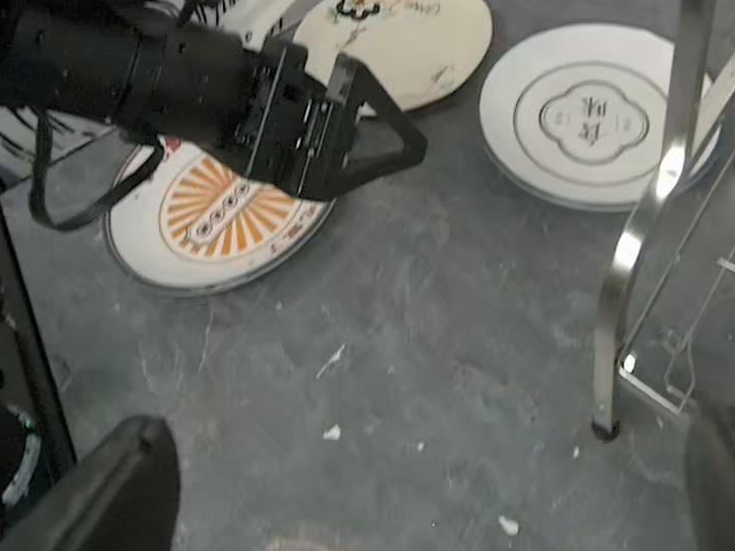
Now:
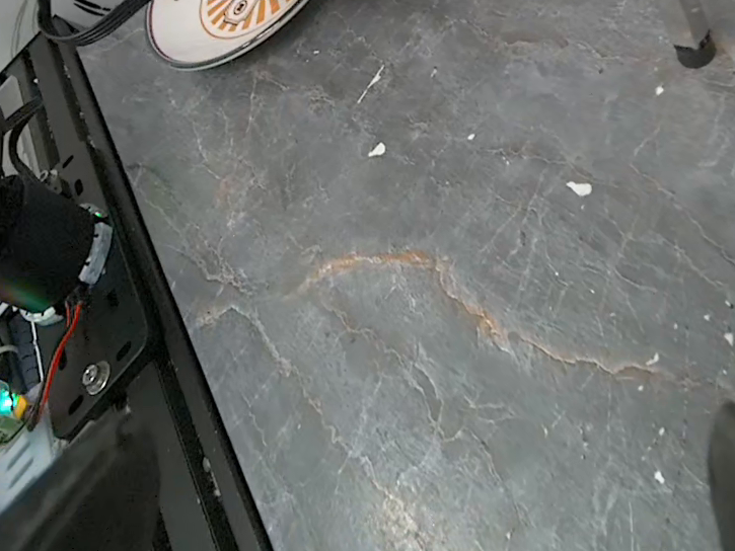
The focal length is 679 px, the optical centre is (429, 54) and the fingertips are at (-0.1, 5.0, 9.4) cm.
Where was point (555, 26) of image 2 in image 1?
[498, 362]
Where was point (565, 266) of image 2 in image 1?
out of view
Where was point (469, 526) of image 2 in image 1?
out of view
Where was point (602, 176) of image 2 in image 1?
[527, 520]
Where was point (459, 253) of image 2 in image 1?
out of view
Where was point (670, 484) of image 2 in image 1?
out of view
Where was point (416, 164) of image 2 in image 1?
[368, 459]
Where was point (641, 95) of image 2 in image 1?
[562, 452]
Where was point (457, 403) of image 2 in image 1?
out of view
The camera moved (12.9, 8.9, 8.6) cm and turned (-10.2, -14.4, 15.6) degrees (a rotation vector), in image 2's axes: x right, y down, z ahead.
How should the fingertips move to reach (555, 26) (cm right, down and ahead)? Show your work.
In image 1: (498, 362)
Lens distortion: small
With the camera's turn undone = (498, 362) rotated by (10.2, 14.4, -15.6) degrees = (735, 190)
Parallax in x = 735 − 555 = 180 px
Pixels from centre = 735 − 429 = 306 px
Depth = (focal length × move right − pixels from centre × move ahead) ÷ parallax = (679 × 12.9 − 306 × 8.6) ÷ 180 = (8759.1 − 2631.6) ÷ 180 = 6127.5 ÷ 180 = 34.0 cm
Right of the camera = (x − centre x) × depth ÷ focal length = (555 − 429) × 34.0 ÷ 679 = 6.3 cm
Down from the camera = (y − centre y) × depth ÷ focal length = (26 − 54) × 34.0 ÷ 679 = -1.4 cm
Offset = (right, down, depth) − fingertips = (6.3, -1.4, 34.0) − (-0.1, 5.0, 9.4) = (6.4, -6.4, 24.6) cm
If I closed now, would that point be between the fingertips? no
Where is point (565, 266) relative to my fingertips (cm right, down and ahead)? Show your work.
In image 1: out of view, so can't triangulate
Depth by eye ≈ 27.9 cm
Right of the camera ≈ 5.6 cm
Down from the camera ≈ 8.2 cm
Offset = (right, down, depth) − fingertips = (5.6, 8.2, 27.9) − (-0.1, 5.0, 9.4) = (5.7, 3.2, 18.5) cm
If I closed now, would that point be between the fingertips? no
